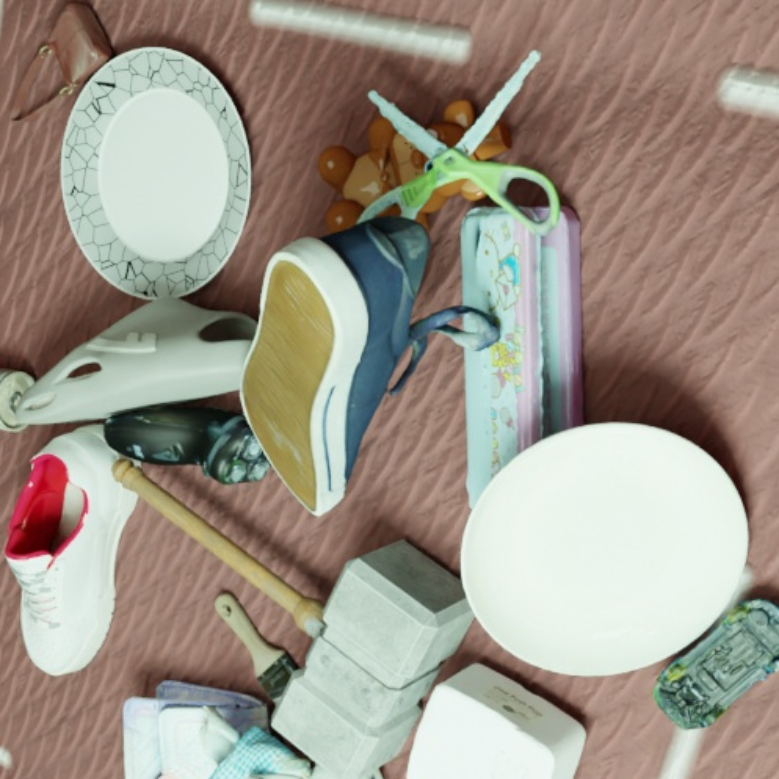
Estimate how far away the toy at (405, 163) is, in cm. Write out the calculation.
Edges: (316, 173), (511, 135)
Real size across the line of sight ≈ 13.5 cm
Size in the image = √((511 − 316)² + (173 − 135)²) = 199 px
Focal length ≈ 1440 px
Distance = focal length × real size ÷ size in the image = 1440 × 13.5 ÷ 199 = 97.7 cm
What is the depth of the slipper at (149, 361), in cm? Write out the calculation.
Edges: (24, 390), (250, 346)
Real size across the line of sight ≈ 18.1 cm
Size in the image = √((250 − 24)² + (390 − 346)²) = 230 px
Distance = focal length × real size ÷ size in the image = 1440 × 18.1 ÷ 230 = 113.3 cm
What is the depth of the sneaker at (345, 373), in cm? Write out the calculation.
Edges: (429, 237), (247, 422)
Real size across the line of sight ≈ 17.9 cm
Size in the image = √((429 − 247)² + (422 − 237)²) = 260 px
Distance = focal length × real size ÷ size in the image = 1440 × 17.9 ÷ 260 = 99.1 cm
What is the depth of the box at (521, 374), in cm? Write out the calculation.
Edges: (468, 210), (474, 503)
Real size across the line of sight ≈ 19.8 cm
Size in the image = √((474 − 468)² + (503 − 210)²) = 293 px
Distance = focal length × real size ÷ size in the image = 1440 × 19.8 ÷ 293 = 97.3 cm
